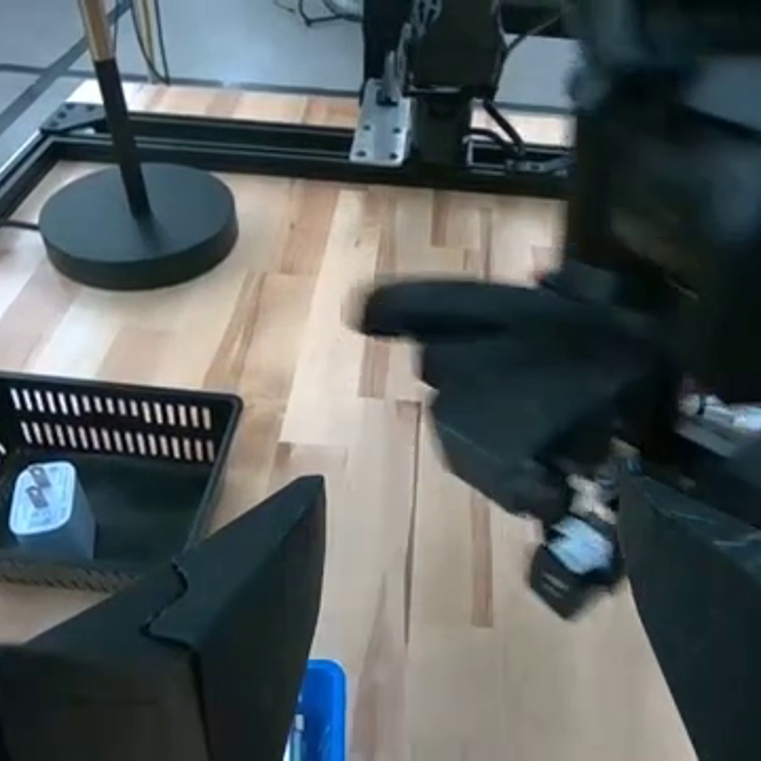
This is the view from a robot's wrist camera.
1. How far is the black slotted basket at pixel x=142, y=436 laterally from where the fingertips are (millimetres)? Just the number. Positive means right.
-169
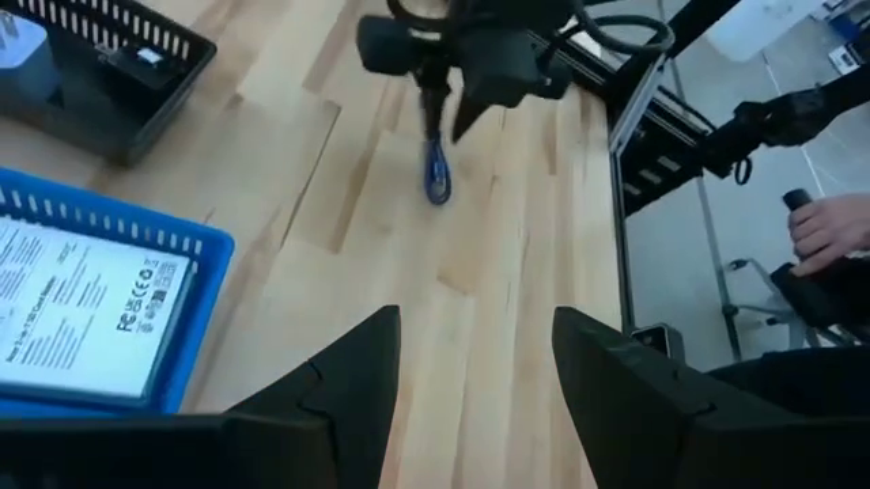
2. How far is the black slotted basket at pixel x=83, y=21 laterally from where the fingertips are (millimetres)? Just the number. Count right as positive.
-278
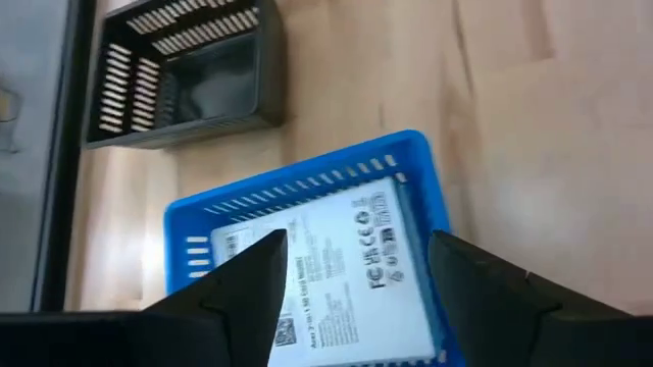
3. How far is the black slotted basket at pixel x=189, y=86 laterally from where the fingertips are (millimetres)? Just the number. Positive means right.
-131
